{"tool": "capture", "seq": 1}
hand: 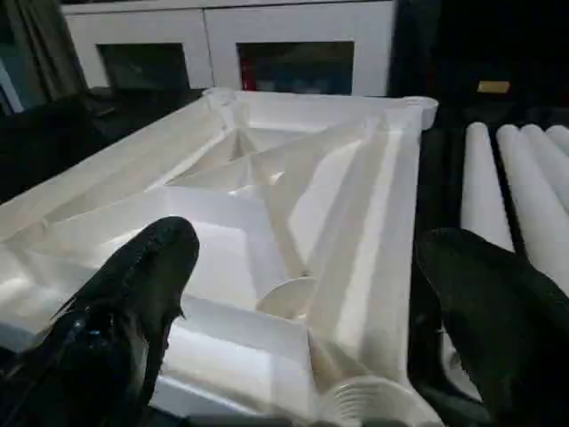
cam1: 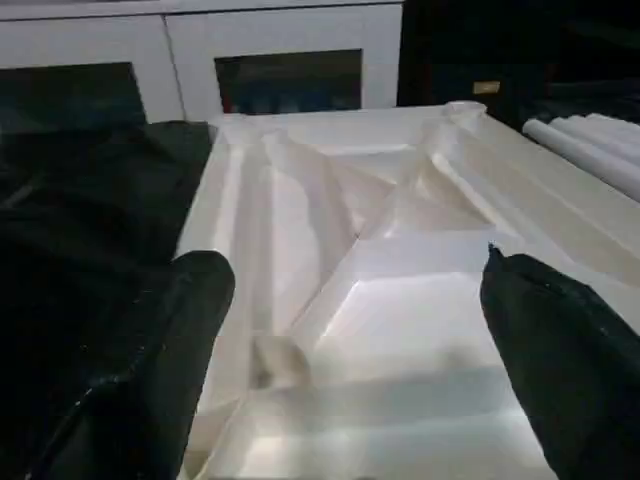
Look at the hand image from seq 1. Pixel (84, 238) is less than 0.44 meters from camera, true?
Yep.
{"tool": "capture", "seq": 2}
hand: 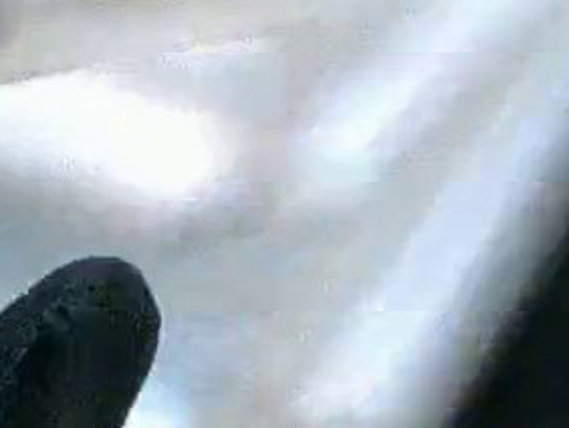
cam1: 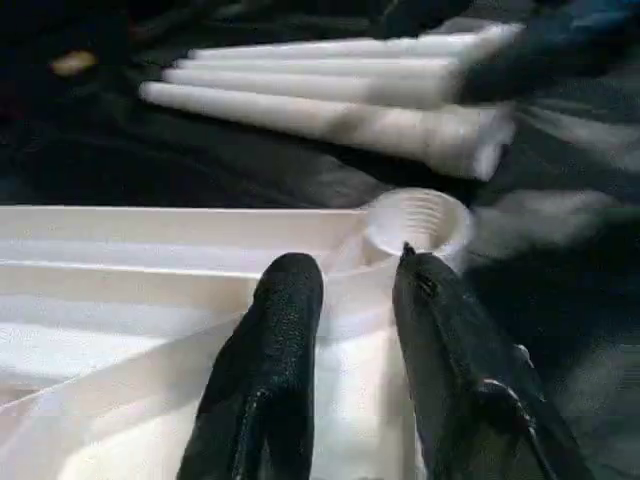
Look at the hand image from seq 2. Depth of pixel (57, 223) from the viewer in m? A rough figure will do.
Around 0.27 meters.
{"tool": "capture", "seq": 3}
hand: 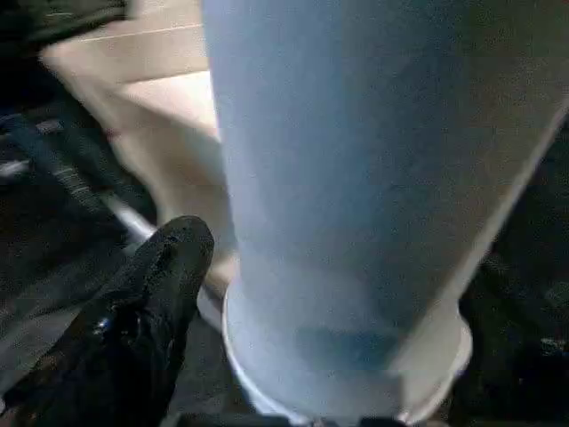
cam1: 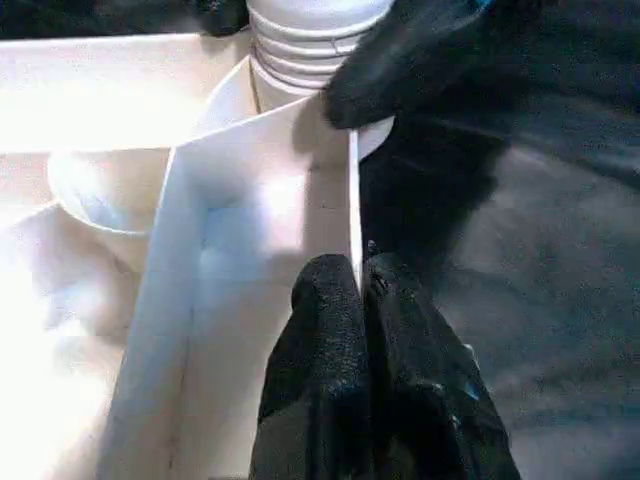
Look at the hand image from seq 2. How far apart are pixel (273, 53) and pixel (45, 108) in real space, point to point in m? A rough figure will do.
Around 0.11 meters.
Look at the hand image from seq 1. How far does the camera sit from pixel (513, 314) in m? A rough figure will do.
Around 0.06 meters.
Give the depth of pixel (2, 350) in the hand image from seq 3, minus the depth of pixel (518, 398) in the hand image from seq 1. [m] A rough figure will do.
0.07 meters.
